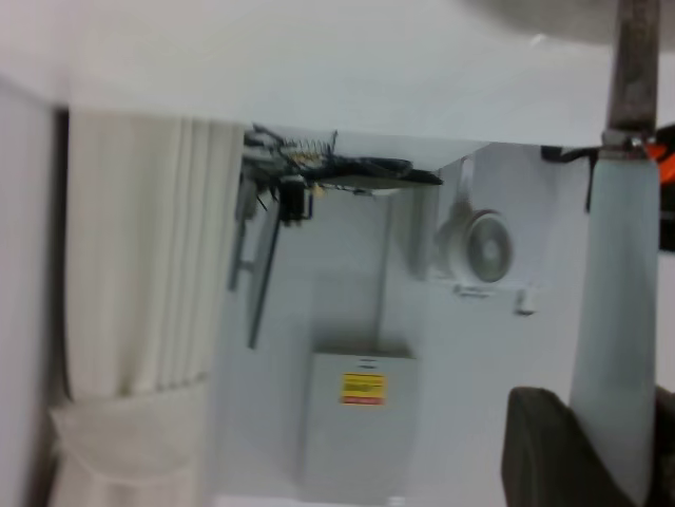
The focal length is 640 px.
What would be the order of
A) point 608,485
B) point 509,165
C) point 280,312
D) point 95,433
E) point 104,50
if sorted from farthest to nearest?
point 280,312, point 509,165, point 95,433, point 104,50, point 608,485

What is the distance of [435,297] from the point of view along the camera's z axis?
3593 millimetres

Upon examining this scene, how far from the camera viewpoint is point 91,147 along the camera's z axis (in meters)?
0.731

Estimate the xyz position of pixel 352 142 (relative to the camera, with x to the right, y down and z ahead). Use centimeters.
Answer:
(4.5, -25.8, 140.9)

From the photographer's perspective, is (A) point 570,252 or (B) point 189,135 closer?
(B) point 189,135

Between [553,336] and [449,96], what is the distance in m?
3.338

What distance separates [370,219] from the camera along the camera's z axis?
3511mm

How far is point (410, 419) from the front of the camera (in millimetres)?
3666

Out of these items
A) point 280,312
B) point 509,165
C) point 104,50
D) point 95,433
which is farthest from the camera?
point 280,312

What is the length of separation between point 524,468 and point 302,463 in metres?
3.756

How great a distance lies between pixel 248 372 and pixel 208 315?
285.3 cm

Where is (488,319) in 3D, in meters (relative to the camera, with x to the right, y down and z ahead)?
(0.881, 0.338, 3.618)

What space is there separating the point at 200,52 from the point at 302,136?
876mm

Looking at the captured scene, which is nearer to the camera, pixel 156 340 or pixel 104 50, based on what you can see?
pixel 104 50

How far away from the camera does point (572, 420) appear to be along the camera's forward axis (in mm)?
109

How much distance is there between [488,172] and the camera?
121.87 inches

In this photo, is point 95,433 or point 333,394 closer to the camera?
point 95,433

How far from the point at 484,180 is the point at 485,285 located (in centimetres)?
57.0

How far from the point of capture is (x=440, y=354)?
363.3cm

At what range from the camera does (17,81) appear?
620mm

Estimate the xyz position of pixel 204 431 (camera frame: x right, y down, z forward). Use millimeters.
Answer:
(-166, 224, 838)

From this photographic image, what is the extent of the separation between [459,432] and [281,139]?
273.2 centimetres

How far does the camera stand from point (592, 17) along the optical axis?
1.164ft
